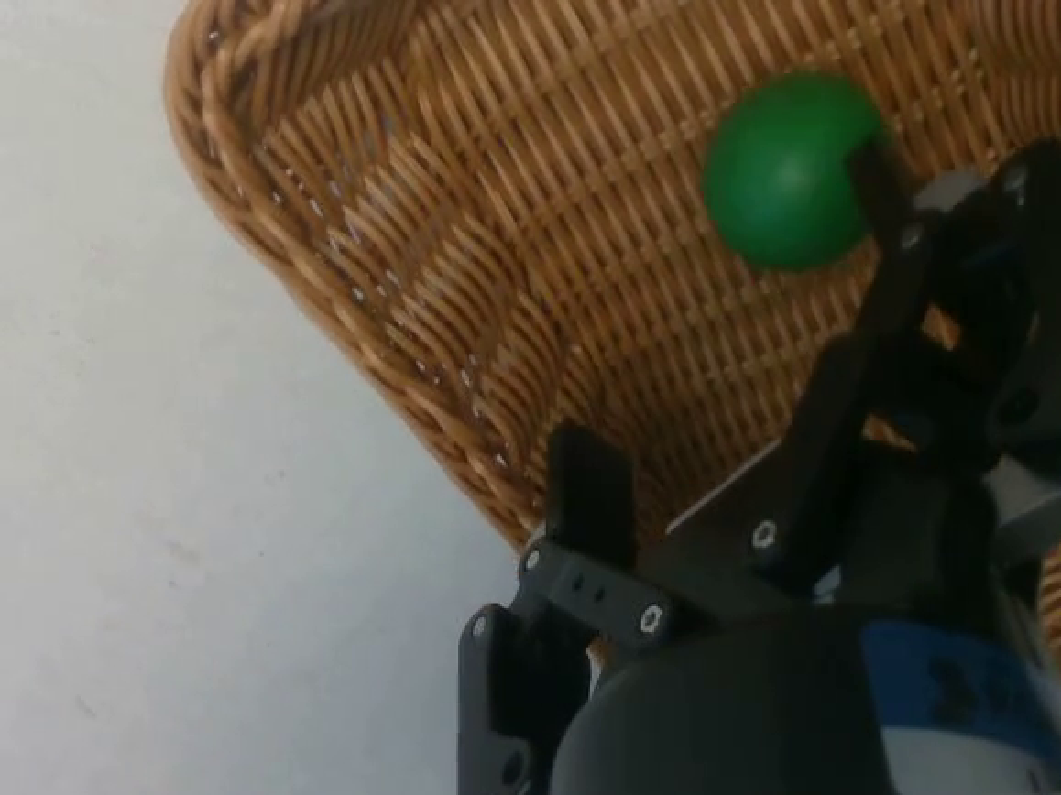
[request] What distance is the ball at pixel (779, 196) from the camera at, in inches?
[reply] 9.6 inches
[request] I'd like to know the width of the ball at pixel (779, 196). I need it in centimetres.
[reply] 3.4 centimetres
